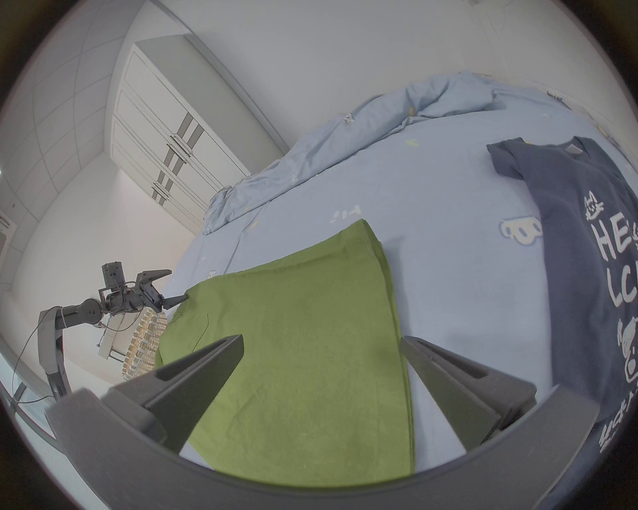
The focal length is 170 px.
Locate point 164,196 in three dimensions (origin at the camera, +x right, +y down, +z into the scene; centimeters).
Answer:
(-175.1, -67.1, 149.6)

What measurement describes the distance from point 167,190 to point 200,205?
0.452 metres

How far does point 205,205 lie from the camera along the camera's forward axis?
149.7 centimetres

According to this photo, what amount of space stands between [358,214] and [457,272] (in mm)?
155

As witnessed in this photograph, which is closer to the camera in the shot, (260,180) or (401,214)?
(401,214)

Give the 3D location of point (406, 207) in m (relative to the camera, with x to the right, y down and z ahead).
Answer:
(0.113, -0.061, 0.201)

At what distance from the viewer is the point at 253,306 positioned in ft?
0.719

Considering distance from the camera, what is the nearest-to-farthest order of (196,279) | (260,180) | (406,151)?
(406,151) < (196,279) < (260,180)

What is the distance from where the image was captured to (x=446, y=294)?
0.120 m

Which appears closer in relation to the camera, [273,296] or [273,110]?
[273,296]

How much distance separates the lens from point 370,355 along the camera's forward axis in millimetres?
119

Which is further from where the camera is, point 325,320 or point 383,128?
point 383,128

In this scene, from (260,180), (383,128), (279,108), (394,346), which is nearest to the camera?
(394,346)

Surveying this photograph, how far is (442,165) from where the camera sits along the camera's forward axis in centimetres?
20.6

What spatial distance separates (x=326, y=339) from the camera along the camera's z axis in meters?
0.146

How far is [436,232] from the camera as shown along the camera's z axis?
157 mm

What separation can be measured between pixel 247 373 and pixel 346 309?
5.18 inches

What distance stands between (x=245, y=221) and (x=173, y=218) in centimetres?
215.7

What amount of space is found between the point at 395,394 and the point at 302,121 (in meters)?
1.615

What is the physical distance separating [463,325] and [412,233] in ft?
0.350

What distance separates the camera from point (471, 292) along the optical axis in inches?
4.26

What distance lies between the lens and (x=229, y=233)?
22.70 inches

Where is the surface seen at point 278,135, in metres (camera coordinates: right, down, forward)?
(-0.348, -1.053, 1.306)
